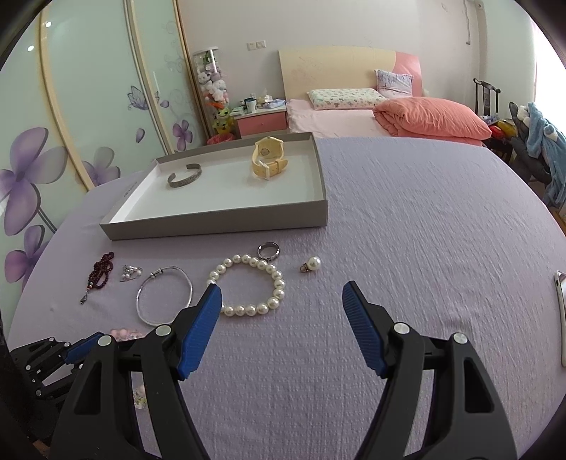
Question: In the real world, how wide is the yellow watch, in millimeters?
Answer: 50 mm

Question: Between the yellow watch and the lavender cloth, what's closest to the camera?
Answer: the lavender cloth

